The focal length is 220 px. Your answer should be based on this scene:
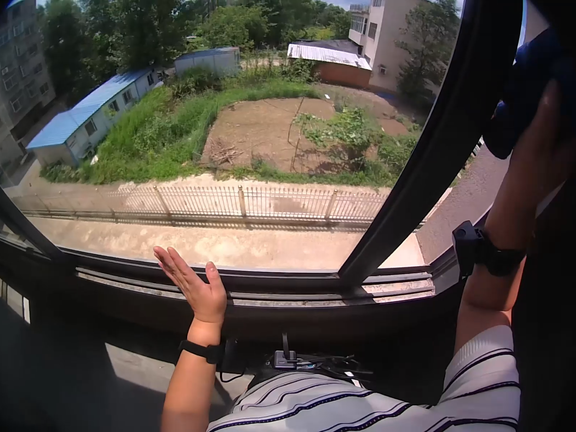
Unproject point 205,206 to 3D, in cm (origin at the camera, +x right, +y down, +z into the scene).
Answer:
(-234.5, -29.3, 604.9)

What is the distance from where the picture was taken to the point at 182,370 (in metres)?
0.283

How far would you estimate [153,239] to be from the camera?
49.8 centimetres

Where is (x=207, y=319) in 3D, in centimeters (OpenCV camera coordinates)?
(-13.9, 18.0, 33.9)

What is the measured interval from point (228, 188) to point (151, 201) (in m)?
2.608

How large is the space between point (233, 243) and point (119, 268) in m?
0.296

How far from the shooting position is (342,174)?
8.926 meters

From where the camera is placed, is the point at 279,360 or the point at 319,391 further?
the point at 279,360

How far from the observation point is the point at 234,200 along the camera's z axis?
6.162 metres

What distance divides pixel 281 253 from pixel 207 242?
0.181m

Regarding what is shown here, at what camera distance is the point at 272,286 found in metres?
0.419

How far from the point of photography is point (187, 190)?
5870 mm

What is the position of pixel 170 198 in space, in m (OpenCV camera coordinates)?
(-3.377, -0.511, 5.762)

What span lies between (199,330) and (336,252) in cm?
35.4

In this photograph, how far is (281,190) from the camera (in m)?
6.359

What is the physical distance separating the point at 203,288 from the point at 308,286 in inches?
7.80

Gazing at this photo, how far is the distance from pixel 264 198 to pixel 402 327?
5.370 meters

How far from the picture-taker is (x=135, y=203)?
19.193 ft

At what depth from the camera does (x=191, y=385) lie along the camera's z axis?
0.273m
